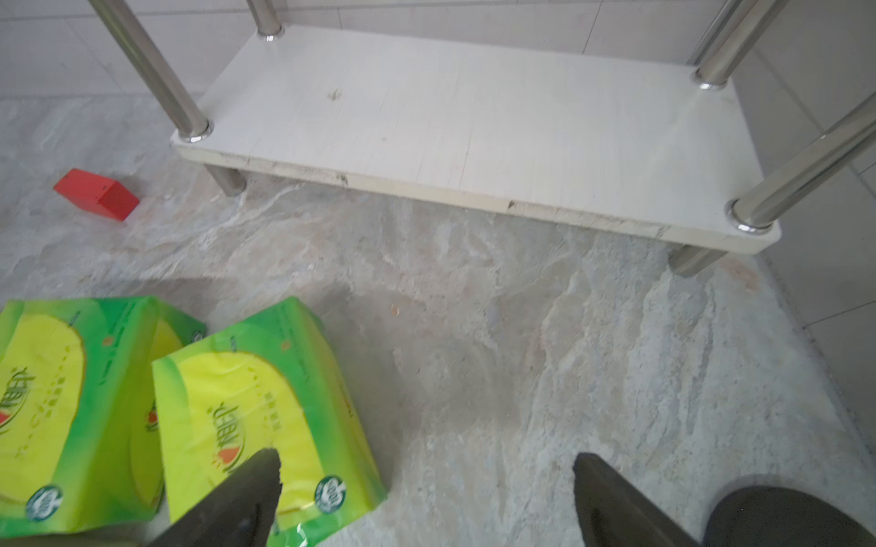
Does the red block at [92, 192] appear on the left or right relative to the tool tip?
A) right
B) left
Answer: B
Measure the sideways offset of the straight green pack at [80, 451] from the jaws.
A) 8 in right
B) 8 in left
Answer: B
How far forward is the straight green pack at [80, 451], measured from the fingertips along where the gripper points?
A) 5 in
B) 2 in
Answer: B
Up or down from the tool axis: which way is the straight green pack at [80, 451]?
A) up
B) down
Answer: B
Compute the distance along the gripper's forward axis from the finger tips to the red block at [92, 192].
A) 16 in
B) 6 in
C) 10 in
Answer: C
